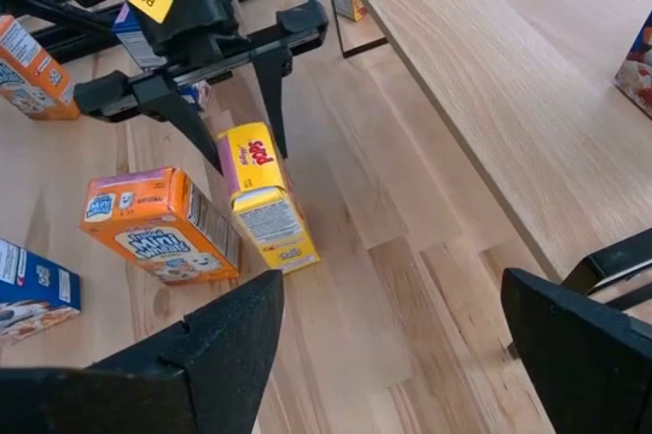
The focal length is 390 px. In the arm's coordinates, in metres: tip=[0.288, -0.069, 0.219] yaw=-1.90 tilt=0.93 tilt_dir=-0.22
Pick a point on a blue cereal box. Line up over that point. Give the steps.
Blue cereal box: pixel (21, 287)
Going straight down, the gripper lands at: (416, 397)
Offset right in the picture ~ -0.313 m
Offset up in the picture ~ 0.074 m
Picture right, in the arm's axes = (cos(yaw), sin(yaw)) = (cos(-1.90), sin(-1.90)) = (-0.323, -0.946)
Picture up, in the arm's axes = (-sin(yaw), cos(yaw)) = (0.946, -0.323)
Move = offset right * picture right + offset up * picture up = -0.313 * (-0.323, -0.946) + 0.074 * (0.946, -0.323) = (0.171, 0.272) m
Goal = tip + move = (0.288, -0.069) + (0.171, 0.272) = (0.459, 0.203) m
Length of the move = sqrt(0.171**2 + 0.272**2) = 0.321 m
Lined up before the move (within 0.02 m)? 0.321 >= 0.02, so no
